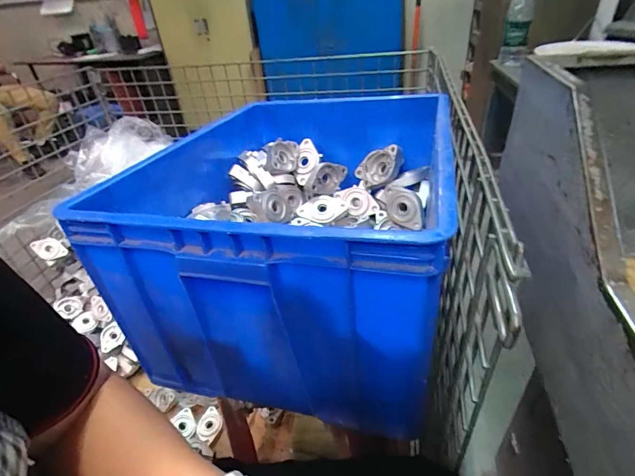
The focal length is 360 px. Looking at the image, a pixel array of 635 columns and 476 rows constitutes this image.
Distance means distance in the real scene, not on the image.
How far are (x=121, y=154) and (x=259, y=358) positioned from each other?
1.065m

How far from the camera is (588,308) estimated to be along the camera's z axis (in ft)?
0.896

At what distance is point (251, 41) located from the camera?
2225mm

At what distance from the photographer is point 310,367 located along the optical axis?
1.332 ft

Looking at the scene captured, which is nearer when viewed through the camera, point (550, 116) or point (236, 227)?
point (236, 227)

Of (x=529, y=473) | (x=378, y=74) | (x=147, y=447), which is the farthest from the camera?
(x=378, y=74)

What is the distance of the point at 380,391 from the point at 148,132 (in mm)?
1200

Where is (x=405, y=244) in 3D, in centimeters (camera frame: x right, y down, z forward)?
(6.8, 0.5, 28.1)

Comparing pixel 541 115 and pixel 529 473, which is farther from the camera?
pixel 529 473

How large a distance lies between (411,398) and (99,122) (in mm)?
1376

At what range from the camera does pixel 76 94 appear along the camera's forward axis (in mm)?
1205

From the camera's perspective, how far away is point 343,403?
422 mm

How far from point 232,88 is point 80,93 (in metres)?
0.515

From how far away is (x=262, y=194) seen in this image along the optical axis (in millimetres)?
654

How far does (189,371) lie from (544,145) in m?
0.511

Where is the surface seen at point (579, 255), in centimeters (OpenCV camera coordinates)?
(21.5, 1.4, 29.6)

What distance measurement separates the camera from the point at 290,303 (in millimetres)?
365

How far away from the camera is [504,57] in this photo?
6.050 feet

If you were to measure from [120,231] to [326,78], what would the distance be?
0.912 m

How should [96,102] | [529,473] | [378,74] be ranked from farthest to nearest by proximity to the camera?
[96,102] > [378,74] > [529,473]

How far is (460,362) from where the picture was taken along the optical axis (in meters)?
0.383

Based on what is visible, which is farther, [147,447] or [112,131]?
[112,131]

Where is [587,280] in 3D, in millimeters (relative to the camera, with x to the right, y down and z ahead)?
(210, 33, 280)
